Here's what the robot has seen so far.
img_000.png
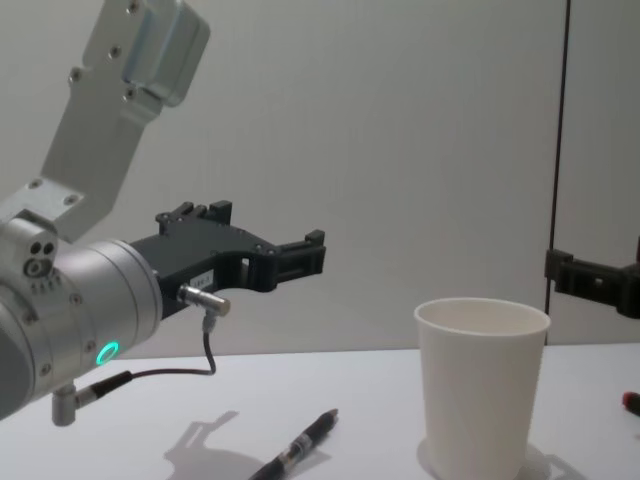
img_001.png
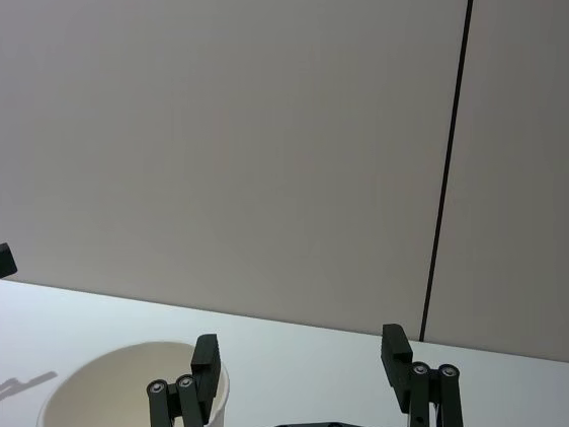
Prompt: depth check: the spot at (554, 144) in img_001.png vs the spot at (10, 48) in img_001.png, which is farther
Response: The spot at (10, 48) in img_001.png.

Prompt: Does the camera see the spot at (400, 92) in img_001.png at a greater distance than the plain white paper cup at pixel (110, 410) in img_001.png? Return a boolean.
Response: True

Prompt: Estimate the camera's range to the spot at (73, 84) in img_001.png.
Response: Approximately 17.0 inches.

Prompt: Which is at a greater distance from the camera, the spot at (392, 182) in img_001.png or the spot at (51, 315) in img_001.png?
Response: The spot at (51, 315) in img_001.png.

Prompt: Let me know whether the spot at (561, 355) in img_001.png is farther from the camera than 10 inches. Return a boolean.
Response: True

